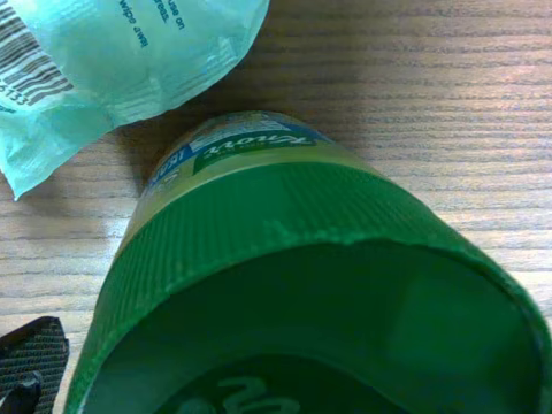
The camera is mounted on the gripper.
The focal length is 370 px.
The camera sees pixel <121, 110> at a depth of 0.081 metres.
From where the picture was taken, pixel <459, 113> is about 0.126 metres away.
Of the pair pixel <150, 60> and pixel <546, 231>, the one farther out is pixel <546, 231>.
Of pixel <70, 370> and pixel <38, 21>, the one in front from the camera's view is pixel <38, 21>.
